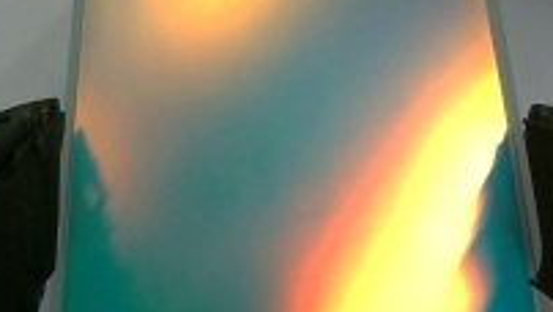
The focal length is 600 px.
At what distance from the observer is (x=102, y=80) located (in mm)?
87

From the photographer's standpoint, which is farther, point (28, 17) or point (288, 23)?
point (28, 17)

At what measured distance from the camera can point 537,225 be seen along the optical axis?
0.087 m

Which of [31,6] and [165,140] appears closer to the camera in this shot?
[165,140]

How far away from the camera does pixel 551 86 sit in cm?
19.7

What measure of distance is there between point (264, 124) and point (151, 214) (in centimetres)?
2.0

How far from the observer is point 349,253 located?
8.1 cm

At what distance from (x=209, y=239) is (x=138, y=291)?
0.012m

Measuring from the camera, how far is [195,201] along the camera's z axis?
0.082m

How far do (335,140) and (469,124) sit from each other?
0.019 m

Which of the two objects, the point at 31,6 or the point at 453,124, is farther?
the point at 31,6

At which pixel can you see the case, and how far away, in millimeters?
(286,130), 85 millimeters

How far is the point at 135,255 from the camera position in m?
0.080

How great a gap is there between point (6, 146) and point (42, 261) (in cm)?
1.7

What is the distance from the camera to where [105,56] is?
88mm

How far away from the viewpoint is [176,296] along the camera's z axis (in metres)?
0.079

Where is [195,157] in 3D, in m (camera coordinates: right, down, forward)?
(-0.012, 0.000, 0.084)

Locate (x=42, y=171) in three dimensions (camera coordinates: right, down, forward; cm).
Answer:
(-3.3, 0.2, 8.2)
